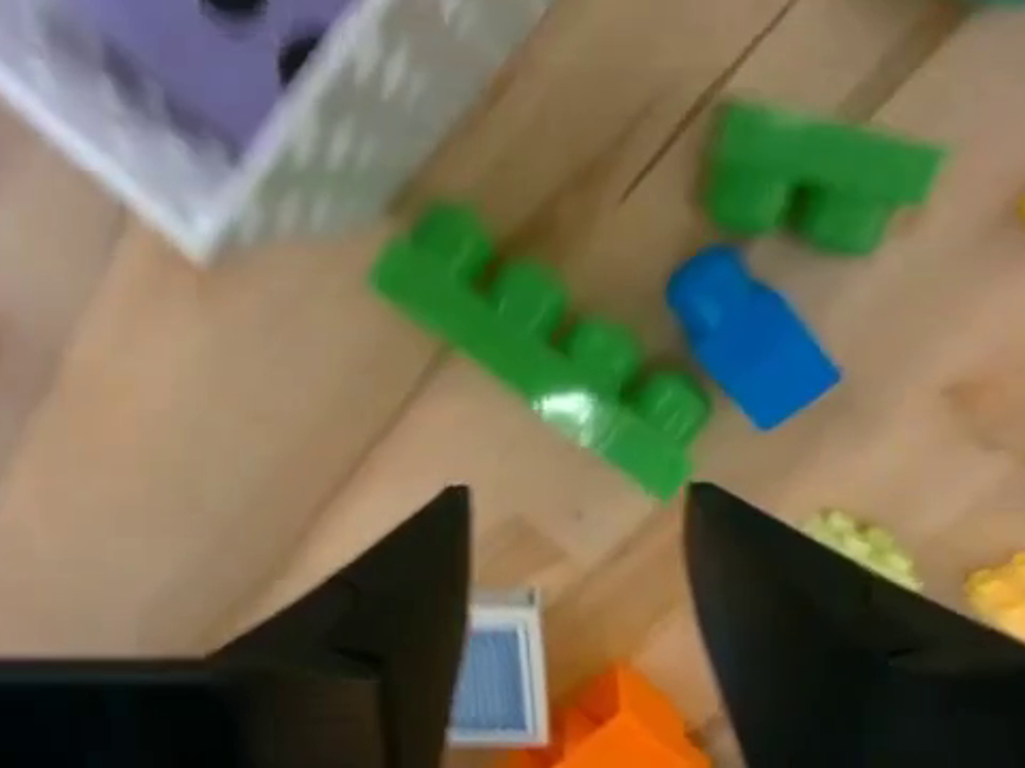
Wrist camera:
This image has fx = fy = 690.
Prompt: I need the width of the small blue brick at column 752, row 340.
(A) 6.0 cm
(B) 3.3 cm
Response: (B)

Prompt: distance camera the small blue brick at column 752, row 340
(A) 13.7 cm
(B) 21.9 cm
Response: (B)

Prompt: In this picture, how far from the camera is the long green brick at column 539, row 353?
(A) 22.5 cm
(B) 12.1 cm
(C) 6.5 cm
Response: (A)

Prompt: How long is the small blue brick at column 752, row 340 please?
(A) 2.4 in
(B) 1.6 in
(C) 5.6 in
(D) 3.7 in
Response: (A)

